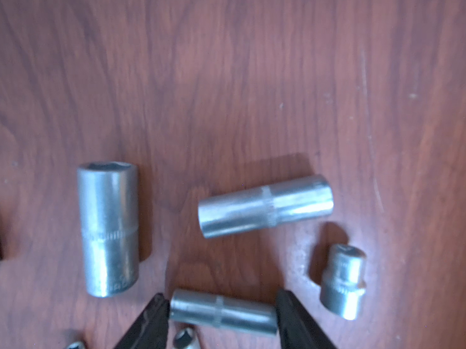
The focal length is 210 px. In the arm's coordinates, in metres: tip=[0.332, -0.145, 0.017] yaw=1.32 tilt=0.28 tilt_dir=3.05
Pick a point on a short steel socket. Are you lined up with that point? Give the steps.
Short steel socket: at (344, 282)
Going straight down, the gripper lands at: (225, 297)
Error right in the picture ≈ 0.047 m
Error up in the picture ≈ 0.015 m
Picture right, in the arm's axes = (cos(yaw), sin(yaw)) = (cos(1.32), sin(1.32)) = (0.248, 0.969)
Picture up, in the arm's axes = (-sin(yaw), cos(yaw)) = (-0.969, 0.248)
Move = error right × picture right + error up × picture up = 0.047 × (0.248, 0.969) + 0.015 × (-0.969, 0.248) = (-0.003, 0.049) m
Target = tip + move = (0.332, -0.145) + (-0.003, 0.049) = (0.329, -0.096) m
Distance to move = √((-0.003)² + 0.049²) = 0.049 m
Lined up (within 0.02 m)? 0.049 ≥ 0.02, so no
